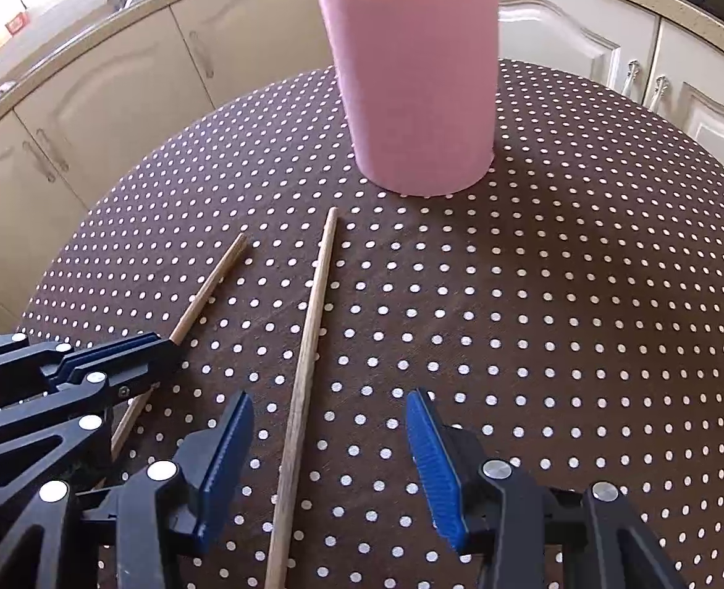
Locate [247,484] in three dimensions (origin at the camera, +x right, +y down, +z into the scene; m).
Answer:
(-0.046, 0.078, 0.136)

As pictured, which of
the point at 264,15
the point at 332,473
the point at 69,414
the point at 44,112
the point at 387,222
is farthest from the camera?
the point at 264,15

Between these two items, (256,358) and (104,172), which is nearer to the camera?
(256,358)

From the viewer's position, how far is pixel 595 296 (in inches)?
6.31

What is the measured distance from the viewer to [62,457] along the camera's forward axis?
0.069m

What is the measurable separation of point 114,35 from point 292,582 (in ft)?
3.317

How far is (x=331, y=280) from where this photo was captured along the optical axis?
18.3 centimetres

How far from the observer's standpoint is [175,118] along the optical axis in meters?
0.838

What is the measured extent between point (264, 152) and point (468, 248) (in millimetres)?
158

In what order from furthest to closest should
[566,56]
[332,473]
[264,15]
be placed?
[264,15] > [566,56] > [332,473]

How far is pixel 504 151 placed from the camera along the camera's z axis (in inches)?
8.72

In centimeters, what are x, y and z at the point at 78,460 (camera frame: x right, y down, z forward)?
(-7.7, 4.6, 7.5)

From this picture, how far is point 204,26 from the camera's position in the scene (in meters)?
0.706

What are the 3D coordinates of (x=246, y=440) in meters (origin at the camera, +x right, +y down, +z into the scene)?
(-0.033, 0.042, 0.101)

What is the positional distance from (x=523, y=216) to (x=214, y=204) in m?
0.186

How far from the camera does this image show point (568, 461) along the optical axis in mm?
124

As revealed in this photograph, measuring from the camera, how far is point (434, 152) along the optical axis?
0.613 feet

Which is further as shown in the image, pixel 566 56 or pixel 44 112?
pixel 44 112

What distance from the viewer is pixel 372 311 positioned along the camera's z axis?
0.171m

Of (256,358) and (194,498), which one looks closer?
(194,498)

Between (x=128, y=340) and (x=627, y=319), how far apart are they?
228 millimetres

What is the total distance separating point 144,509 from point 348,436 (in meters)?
0.094

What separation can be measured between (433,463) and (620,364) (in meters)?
0.113
